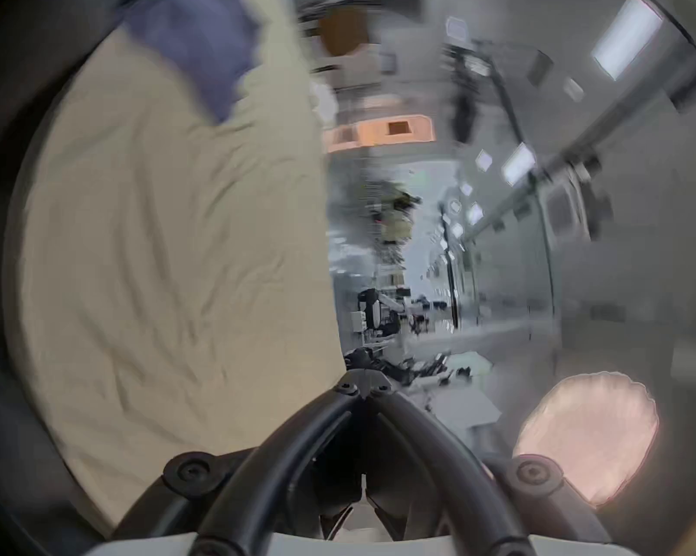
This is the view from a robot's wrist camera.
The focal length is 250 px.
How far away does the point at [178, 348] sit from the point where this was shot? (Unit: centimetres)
Maybe 29.9 cm.
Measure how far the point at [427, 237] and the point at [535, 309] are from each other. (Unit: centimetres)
Somewhere around 423.0 cm.
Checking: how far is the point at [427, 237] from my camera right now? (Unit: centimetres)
Estimated at 768.3 cm.
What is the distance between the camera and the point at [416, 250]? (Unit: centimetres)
Approximately 776.1 cm.
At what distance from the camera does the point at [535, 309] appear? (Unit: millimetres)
Roughly 6075 mm from the viewpoint.
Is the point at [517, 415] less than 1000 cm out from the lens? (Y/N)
Y.
